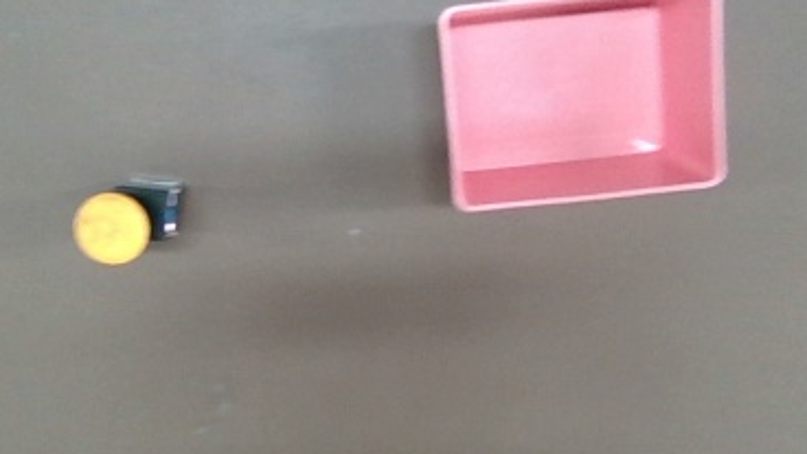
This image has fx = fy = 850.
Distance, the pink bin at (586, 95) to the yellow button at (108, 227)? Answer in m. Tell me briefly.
Just about 0.288 m.
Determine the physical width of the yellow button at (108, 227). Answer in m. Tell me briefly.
Close to 0.039 m.
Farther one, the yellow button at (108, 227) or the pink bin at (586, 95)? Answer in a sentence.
It's the pink bin.
